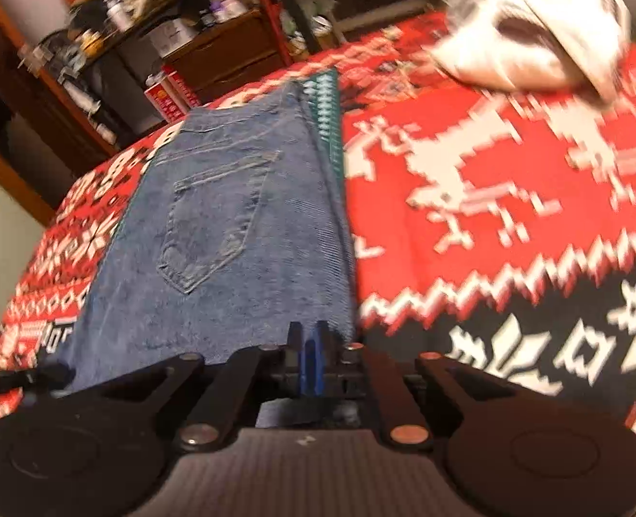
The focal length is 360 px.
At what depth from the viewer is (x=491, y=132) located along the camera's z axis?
0.23 m

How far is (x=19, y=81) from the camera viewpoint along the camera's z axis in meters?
1.46

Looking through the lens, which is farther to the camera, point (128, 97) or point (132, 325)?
point (128, 97)

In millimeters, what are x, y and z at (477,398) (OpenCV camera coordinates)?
(37, 33, 73)

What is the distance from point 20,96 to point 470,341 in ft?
8.90

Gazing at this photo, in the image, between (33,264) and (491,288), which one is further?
(33,264)

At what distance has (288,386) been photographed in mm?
93

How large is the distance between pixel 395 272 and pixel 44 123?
262.7 centimetres

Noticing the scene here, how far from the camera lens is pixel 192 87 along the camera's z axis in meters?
1.42

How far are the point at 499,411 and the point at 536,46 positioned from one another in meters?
0.26

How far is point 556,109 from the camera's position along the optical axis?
209mm

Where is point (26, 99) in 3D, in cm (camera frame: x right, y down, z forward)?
(-191.7, -103.1, 158.7)

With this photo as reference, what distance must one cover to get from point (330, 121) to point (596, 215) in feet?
0.81

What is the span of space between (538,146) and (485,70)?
0.276 ft

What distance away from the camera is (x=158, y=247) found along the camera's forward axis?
0.953 ft

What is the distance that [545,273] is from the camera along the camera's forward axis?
15.5 cm

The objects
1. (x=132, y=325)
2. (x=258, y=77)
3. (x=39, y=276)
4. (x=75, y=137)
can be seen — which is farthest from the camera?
(x=75, y=137)

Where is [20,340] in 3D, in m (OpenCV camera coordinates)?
(-0.419, 0.123, 0.366)

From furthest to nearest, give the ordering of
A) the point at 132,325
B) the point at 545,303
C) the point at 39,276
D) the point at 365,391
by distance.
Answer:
the point at 39,276 > the point at 132,325 > the point at 545,303 > the point at 365,391

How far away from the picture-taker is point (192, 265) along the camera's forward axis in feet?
0.84

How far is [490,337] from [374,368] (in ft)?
0.31

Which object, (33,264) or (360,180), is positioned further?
(33,264)

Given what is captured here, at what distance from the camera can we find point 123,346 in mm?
246
